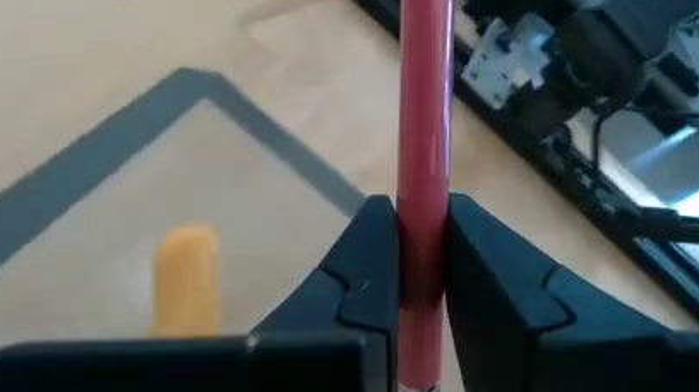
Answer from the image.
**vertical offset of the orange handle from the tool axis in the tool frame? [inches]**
down: 1.4 inches

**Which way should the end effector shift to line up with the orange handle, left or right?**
left

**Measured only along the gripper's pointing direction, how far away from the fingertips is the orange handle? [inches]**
1.1 inches

